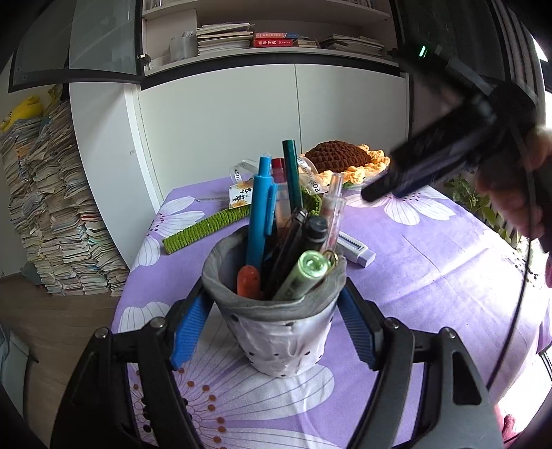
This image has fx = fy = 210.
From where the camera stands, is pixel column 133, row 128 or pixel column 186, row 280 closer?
pixel column 186, row 280
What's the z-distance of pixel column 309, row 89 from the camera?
603 mm
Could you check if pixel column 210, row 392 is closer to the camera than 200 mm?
yes
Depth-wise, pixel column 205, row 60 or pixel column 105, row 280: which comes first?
pixel column 205, row 60
